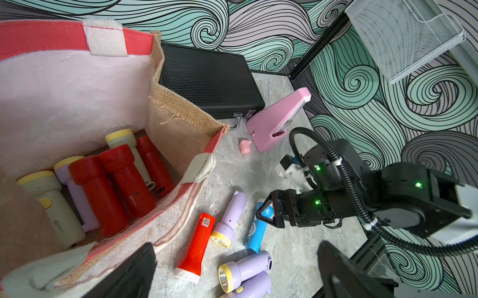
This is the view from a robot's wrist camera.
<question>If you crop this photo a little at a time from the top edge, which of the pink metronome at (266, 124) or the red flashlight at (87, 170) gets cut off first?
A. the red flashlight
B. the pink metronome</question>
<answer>B. the pink metronome</answer>
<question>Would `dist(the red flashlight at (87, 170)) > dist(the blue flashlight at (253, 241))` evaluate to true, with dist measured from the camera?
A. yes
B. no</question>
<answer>B. no</answer>
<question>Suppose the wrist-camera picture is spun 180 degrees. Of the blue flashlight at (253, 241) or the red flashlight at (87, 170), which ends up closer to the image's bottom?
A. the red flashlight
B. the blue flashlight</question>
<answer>A. the red flashlight</answer>
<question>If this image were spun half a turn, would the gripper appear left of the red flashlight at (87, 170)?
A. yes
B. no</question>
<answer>A. yes</answer>
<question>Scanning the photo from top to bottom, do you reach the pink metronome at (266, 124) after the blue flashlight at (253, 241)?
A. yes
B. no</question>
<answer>B. no</answer>
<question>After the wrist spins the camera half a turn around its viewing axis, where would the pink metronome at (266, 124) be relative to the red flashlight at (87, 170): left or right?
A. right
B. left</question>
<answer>B. left</answer>
